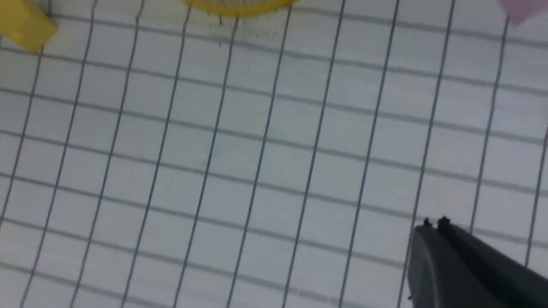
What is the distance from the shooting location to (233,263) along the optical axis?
0.362m

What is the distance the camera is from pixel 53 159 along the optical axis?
0.419m

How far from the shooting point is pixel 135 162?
1.312ft

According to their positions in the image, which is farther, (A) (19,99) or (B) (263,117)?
(A) (19,99)

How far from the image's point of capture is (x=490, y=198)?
1.067 feet

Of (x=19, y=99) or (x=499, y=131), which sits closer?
(x=499, y=131)

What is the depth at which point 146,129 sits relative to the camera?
0.403 meters

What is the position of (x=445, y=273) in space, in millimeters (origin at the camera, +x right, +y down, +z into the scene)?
(36, 25, 87)

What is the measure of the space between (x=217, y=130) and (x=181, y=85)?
63 mm

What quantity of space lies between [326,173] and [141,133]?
19.7 centimetres

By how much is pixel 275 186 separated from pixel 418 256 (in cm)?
27.2

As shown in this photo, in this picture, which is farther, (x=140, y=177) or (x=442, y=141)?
(x=140, y=177)

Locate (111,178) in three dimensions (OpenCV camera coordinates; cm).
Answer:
(-17.6, 1.8, 40.3)

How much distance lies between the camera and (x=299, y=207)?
357 millimetres

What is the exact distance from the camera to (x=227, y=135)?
15.07 inches

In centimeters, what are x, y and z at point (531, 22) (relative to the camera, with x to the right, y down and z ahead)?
(21.2, -11.8, 33.1)

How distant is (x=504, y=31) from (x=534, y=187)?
13.5cm

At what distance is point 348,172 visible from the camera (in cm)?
35.3

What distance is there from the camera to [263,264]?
35.6 centimetres

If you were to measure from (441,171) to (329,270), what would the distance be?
13.0 cm

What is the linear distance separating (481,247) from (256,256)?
11.04 inches
